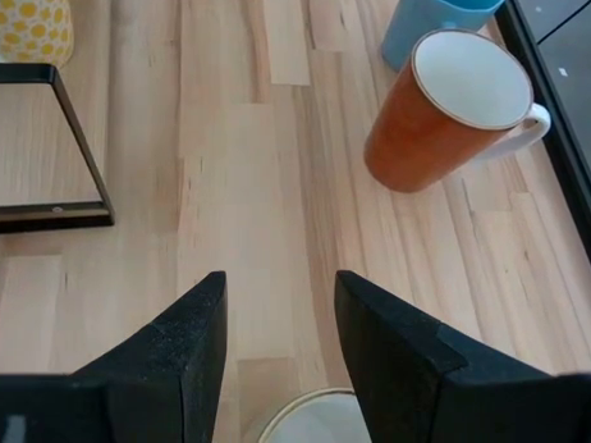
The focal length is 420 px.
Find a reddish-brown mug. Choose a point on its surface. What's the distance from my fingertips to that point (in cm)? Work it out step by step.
Where the fingertips would meet: at (290, 285), depth ~ 10.9 cm
Reddish-brown mug: at (461, 95), depth ~ 29.9 cm
Ahead = object depth - fingertip depth = 29.9 - 10.9 = 19.0 cm
Right of the fingertips ~ 14.2 cm
Down from the fingertips ~ -10.4 cm
Total distance = sqrt(ahead**2 + right**2 + down**2) = sqrt(19.0**2 + 14.2**2 + (-10.4)**2) = 25.9 cm
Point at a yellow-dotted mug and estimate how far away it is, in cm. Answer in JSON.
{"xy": [12, 13], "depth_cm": 27.7}
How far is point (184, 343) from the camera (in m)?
0.067
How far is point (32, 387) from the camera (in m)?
0.034
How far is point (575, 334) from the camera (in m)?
0.362
